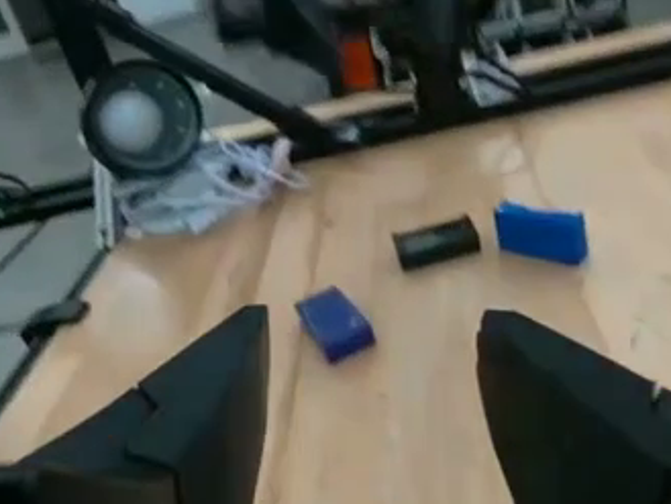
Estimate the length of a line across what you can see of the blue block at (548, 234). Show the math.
True size: about 6.5 cm
Endpoints: (495, 226), (586, 241)
Size in the image = sqrt((586 - 495)^2 + (241 - 226)^2) = 92 px
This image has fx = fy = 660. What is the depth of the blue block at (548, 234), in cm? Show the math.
Depth = focal length * true size / size in the image = 660 * 6.5 / 92 = 46.6 cm
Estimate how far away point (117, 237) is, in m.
0.704
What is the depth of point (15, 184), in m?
0.877
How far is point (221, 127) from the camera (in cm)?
75.2
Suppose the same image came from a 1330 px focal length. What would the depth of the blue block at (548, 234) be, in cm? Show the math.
Depth = focal length * true size / size in the image = 1330 * 6.5 / 92 = 94.0 cm
